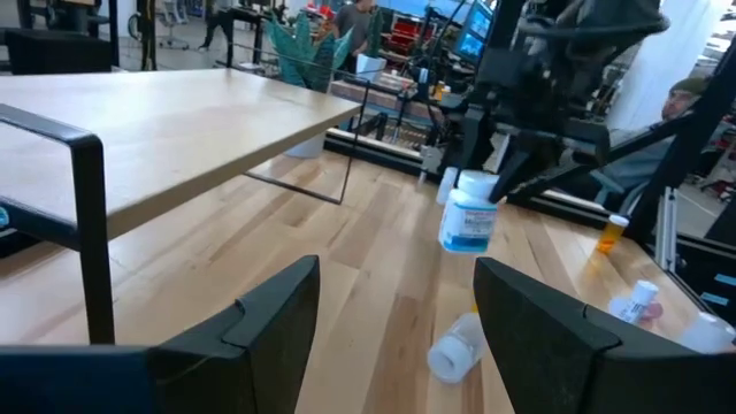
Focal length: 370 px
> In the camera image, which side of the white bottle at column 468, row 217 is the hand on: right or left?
left
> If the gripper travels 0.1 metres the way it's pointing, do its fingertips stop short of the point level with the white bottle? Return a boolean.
true
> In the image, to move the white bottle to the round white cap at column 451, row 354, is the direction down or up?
down
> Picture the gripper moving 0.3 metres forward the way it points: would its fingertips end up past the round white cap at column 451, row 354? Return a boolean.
true
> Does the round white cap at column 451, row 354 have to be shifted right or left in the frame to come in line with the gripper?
left
